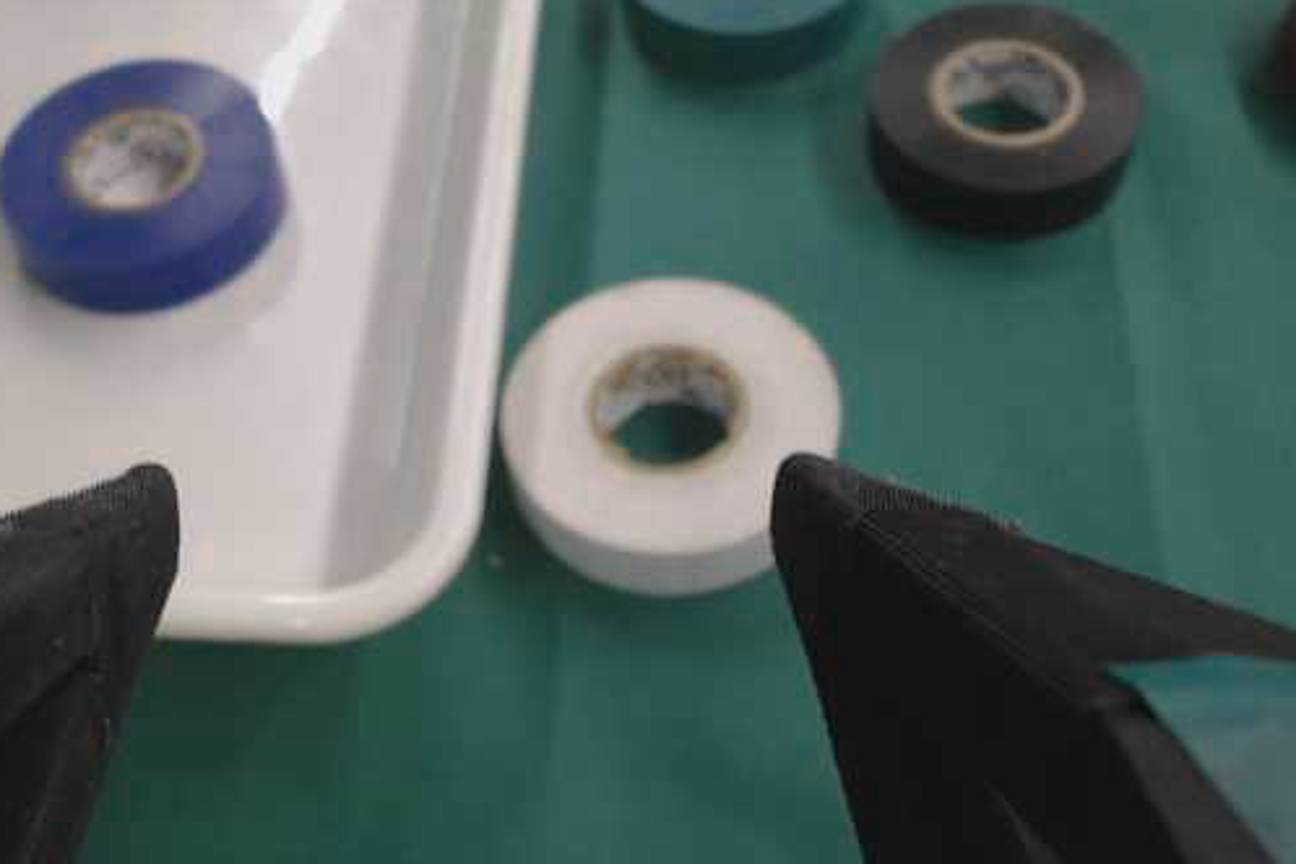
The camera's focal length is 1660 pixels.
Q1. Who's farther from the camera here, the white roll near (638, 526) or the black roll near (1031, 58)?
A1. Looks like the black roll.

Q2. Can you tell whether the black roll near (1031, 58) is broader than 10 centimeters? Answer yes or no.
A2. No

Q3. Before the grasp: does the blue tape roll near (141, 180) fit within a 3.9 centimeters grip aperture? Answer yes or no.
A3. No

Q4. The blue tape roll near (141, 180) — depth?
A4. Roughly 44.6 centimeters from the viewpoint.

Q5. What's the 3D distance the white roll near (638, 526) to the black roll near (1031, 58)?
A5. About 17.3 centimeters.

